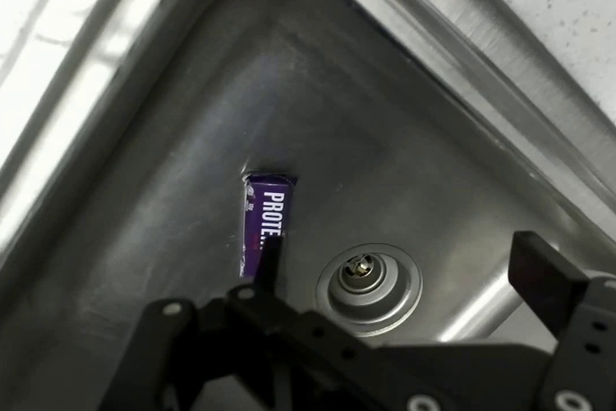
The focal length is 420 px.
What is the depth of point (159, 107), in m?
0.325
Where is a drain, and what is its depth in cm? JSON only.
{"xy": [369, 283], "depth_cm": 45.4}
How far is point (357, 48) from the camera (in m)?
0.334
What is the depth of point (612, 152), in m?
0.269
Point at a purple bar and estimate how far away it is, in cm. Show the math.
Location: (270, 188)
Edges: (243, 225), (286, 227)
Size in pixels = sqrt((286 - 243)**2 + (227 - 225)**2) = 43 px
Actual size ~ 3.8 cm
Distance = focal length * actual size / size in pixels = 420 * 3.8 / 43 = 37.1 cm
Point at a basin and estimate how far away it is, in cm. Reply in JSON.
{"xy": [290, 95], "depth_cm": 34.8}
